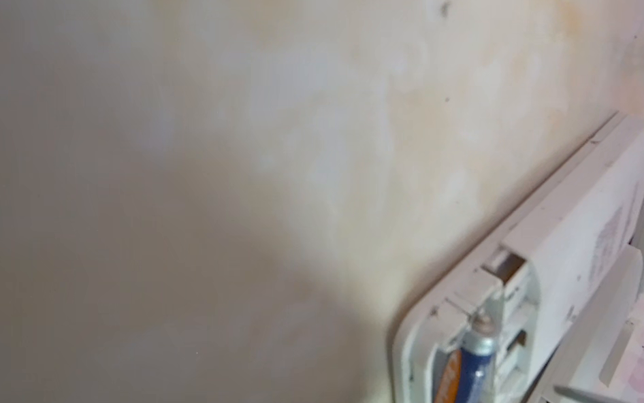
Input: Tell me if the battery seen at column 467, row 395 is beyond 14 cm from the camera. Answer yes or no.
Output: no
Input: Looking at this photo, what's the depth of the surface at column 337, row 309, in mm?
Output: about 83 mm
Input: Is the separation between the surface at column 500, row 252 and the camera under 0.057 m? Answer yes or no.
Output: no
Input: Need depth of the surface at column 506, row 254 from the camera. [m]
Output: about 0.106 m
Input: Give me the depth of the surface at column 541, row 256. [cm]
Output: about 10.6 cm
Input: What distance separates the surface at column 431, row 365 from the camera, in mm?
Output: about 96 mm
